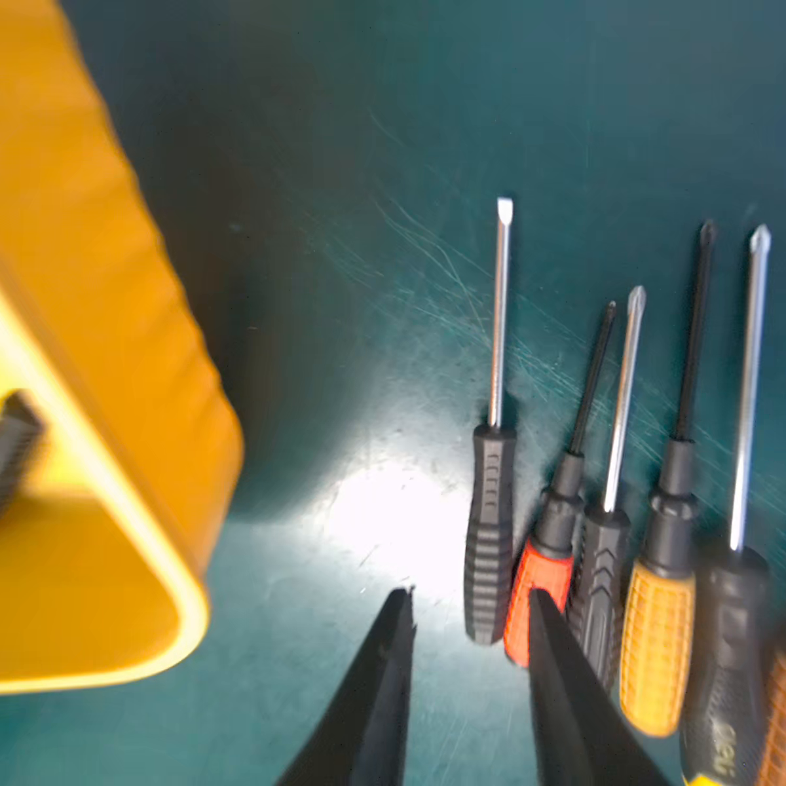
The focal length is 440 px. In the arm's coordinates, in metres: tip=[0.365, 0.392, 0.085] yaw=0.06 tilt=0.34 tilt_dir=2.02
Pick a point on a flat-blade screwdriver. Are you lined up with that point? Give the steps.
Flat-blade screwdriver: at (488, 549)
Going straight down, the gripper lands at: (481, 511)
Gap right in the image: about 0.002 m
Gap up in the image: about -0.013 m
Image right, in the arm's axes = (cos(yaw), sin(yaw)) = (cos(0.06), sin(0.06)) = (0.998, 0.060)
Image up, in the arm's axes = (-sin(yaw), cos(yaw)) = (-0.060, 0.998)
Move = gap right * image right + gap up * image up = 0.002 * (0.998, 0.060) + (-0.013) * (-0.060, 0.998) = (0.003, -0.013) m
New position = tip + move = (0.365, 0.392) + (0.003, -0.013) = (0.368, 0.379) m
Distance to move = sqrt(0.003^2 + (-0.013)^2) = 0.013 m
Lined up (within 0.02 m)? 0.013 < 0.02, so yes
